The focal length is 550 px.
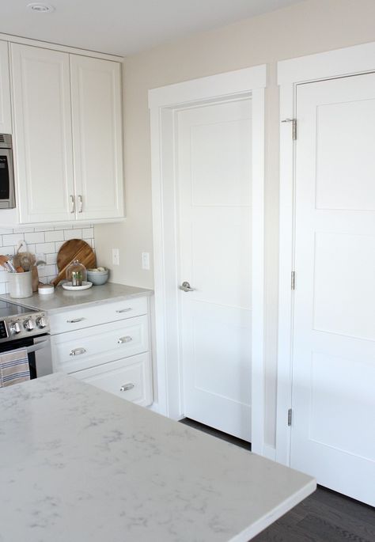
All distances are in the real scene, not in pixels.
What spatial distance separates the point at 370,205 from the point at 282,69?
2.66 ft

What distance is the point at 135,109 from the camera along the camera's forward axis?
11.6ft

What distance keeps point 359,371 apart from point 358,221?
0.72 metres

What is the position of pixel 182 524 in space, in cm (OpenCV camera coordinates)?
(-1, 50, 110)

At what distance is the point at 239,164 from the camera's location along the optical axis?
316 cm

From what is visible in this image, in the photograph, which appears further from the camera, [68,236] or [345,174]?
[68,236]

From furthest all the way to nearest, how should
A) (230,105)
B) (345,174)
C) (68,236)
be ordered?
(68,236)
(230,105)
(345,174)

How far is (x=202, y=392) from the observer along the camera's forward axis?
3596 mm

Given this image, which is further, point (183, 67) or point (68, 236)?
point (68, 236)

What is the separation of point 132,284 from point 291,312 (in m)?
1.28

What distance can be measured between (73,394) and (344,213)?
1.55 m

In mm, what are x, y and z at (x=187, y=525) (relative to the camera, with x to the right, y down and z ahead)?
(-1, 504, 1094)

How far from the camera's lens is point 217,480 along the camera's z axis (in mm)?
1257

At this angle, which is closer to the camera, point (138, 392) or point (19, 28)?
point (19, 28)

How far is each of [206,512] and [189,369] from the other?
8.25ft

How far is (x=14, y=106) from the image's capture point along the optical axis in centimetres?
312

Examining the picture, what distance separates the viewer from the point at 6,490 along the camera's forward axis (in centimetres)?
123

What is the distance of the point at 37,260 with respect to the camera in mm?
3711

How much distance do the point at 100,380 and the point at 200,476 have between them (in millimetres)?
2220

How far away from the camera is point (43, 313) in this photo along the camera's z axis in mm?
3049

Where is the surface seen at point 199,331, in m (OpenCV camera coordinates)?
(0.08, 0.39, 3.54)

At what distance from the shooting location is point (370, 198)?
99.1 inches

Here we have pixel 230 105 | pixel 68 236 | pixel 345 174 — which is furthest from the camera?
pixel 68 236
